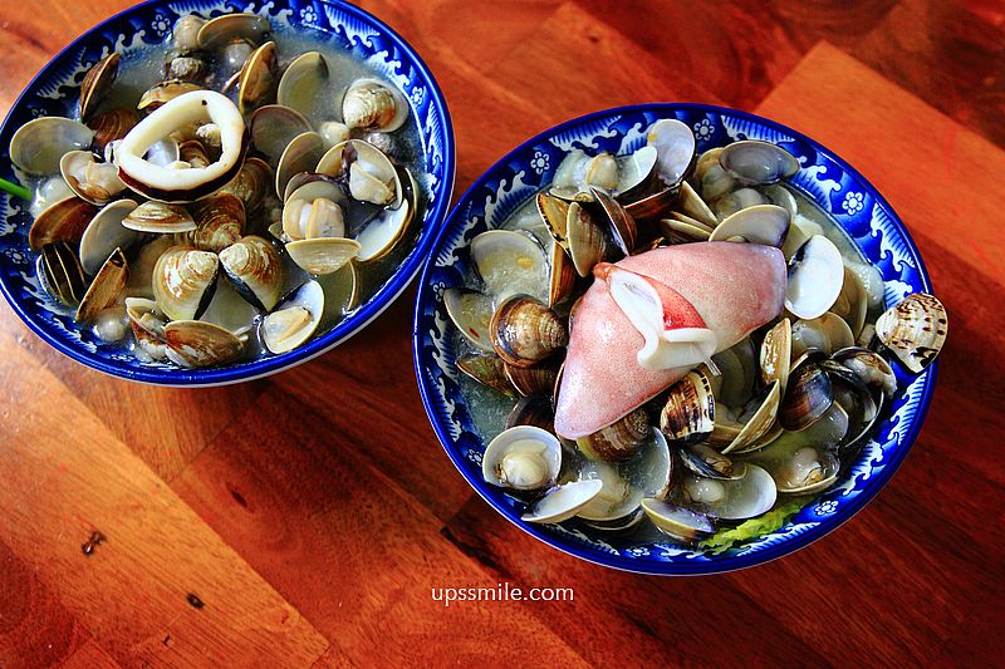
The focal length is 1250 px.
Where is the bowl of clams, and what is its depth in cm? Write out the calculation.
Position in the image: (675, 338)
Endpoints: (415, 323), (935, 357)
Span in pixels = sqrt((935 - 415)^2 + (357 - 323)^2) = 521 px
True span: about 20.8 cm
Depth = focal length * true span / span in pixels = 1250 * 20.8 / 521 = 49.9 cm
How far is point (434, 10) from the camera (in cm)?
65.9
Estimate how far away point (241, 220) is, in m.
0.548
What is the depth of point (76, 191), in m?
0.553
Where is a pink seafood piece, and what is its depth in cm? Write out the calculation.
Position in the image: (616, 343)
Endpoints: (555, 411), (774, 247)
Span in pixels = sqrt((774 - 555)^2 + (411 - 247)^2) = 274 px
True span: about 10.6 cm
Depth = focal length * true span / span in pixels = 1250 * 10.6 / 274 = 48.4 cm
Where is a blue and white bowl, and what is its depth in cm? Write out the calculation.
Position in the image: (630, 138)
Endpoints: (422, 281), (935, 368)
Span in pixels = sqrt((935 - 422)^2 + (368 - 281)^2) = 520 px
True span: about 21.4 cm
Depth = focal length * true span / span in pixels = 1250 * 21.4 / 520 = 51.4 cm
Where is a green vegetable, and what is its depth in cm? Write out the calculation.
Position in the image: (755, 526)
Endpoints: (702, 547), (812, 498)
Span in pixels = sqrt((812 - 702)^2 + (547 - 498)^2) = 120 px
True span: about 4.6 cm
Depth = focal length * true span / span in pixels = 1250 * 4.6 / 120 = 47.9 cm
